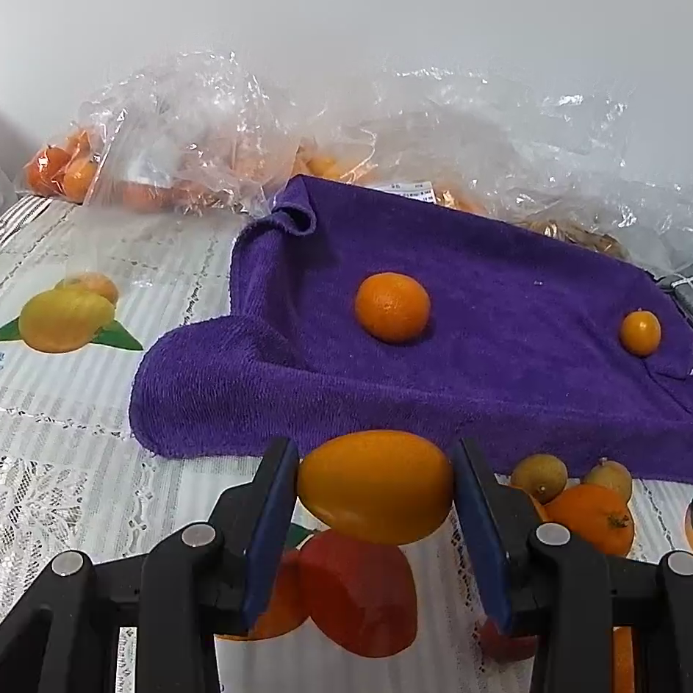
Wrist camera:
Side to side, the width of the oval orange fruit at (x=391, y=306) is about 4.0 cm.
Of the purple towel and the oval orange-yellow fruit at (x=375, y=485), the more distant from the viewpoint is the purple towel.
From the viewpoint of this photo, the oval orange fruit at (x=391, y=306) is 23.1 cm away.
